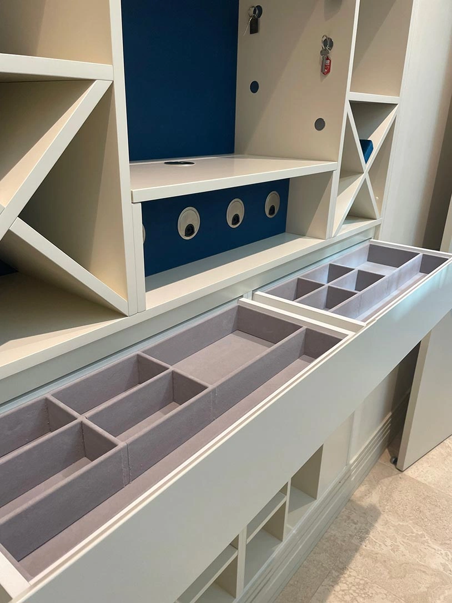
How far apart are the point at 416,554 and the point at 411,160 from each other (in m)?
1.69

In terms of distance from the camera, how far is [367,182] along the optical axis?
1627mm

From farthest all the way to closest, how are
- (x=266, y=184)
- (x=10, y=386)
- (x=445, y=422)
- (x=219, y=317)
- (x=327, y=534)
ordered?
1. (x=445, y=422)
2. (x=327, y=534)
3. (x=266, y=184)
4. (x=219, y=317)
5. (x=10, y=386)

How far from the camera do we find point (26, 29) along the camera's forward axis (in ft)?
2.71

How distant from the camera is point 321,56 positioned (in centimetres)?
131

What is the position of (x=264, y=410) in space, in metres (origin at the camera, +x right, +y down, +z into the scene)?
(0.06, 0.18, 0.80)

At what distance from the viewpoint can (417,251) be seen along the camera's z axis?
1649 mm

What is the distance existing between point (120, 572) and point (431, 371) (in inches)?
82.1

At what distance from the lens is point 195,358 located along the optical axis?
1.11 metres

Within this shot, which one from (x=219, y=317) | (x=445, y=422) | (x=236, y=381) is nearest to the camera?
(x=236, y=381)

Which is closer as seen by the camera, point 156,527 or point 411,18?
point 156,527

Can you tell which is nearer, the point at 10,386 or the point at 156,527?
the point at 156,527

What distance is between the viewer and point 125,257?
858 millimetres

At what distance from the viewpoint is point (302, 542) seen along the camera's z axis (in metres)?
2.02

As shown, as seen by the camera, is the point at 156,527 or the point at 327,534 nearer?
the point at 156,527

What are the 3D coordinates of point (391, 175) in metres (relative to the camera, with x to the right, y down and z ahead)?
(0.63, -0.48, 1.81)

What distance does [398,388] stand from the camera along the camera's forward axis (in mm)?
2729

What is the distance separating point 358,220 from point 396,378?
3.94ft

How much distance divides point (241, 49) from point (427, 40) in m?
0.80

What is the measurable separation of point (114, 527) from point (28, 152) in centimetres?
55

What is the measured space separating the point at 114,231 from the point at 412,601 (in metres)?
1.88

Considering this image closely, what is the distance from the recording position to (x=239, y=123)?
151cm

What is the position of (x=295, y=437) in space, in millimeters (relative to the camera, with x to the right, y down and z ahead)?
(137, 268, 931)
